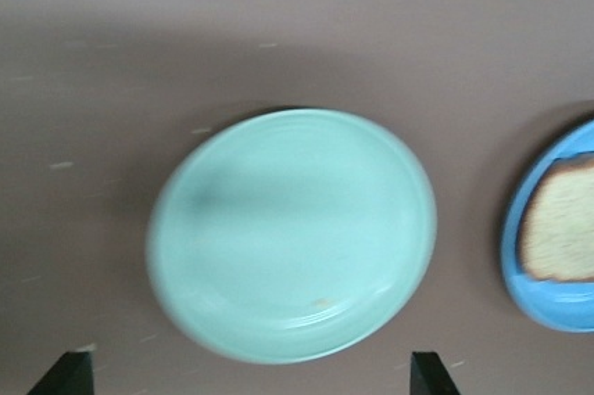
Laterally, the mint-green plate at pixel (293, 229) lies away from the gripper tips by 14 millimeters to the right.
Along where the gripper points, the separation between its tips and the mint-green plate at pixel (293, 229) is 233 millimeters.
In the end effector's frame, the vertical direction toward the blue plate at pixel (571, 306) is down.
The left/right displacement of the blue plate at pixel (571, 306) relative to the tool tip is 257 millimeters to the right.
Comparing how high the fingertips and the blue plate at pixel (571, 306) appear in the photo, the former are lower.
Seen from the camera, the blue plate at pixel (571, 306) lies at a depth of 465 millimeters.
